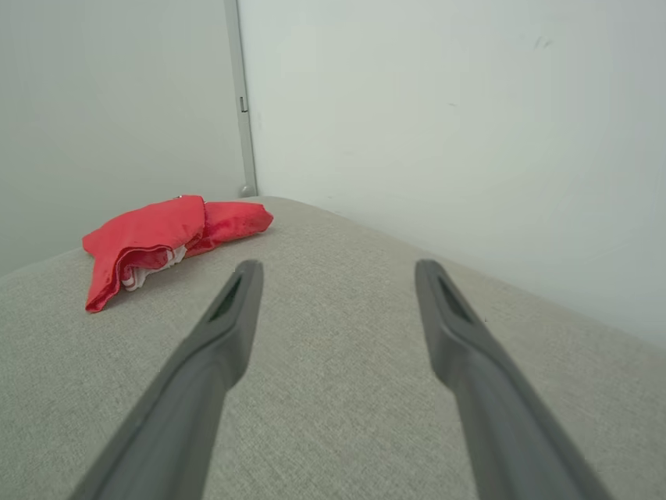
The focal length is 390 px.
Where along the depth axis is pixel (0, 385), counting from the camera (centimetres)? About 30.6 centimetres from the camera.
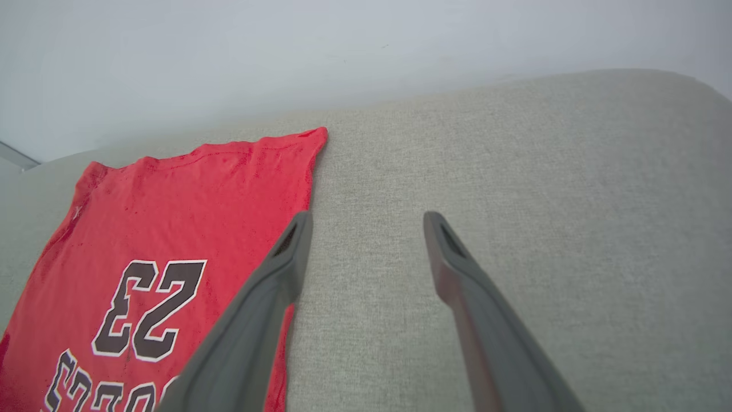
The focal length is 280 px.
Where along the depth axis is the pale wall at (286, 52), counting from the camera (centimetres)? About 45.4 centimetres from the camera.
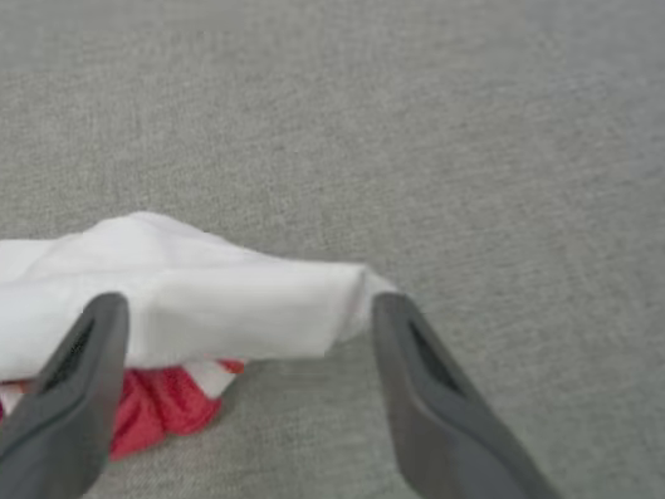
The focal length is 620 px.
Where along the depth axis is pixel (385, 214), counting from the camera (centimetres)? About 18.2 centimetres from the camera.
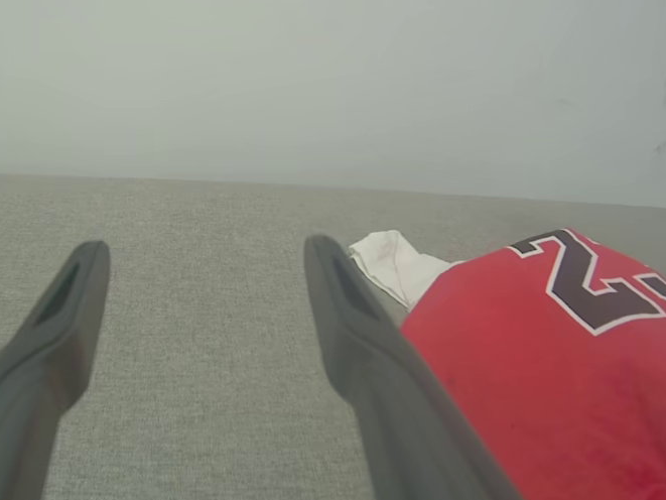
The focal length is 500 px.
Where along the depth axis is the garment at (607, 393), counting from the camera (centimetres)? About 24.0 centimetres from the camera.
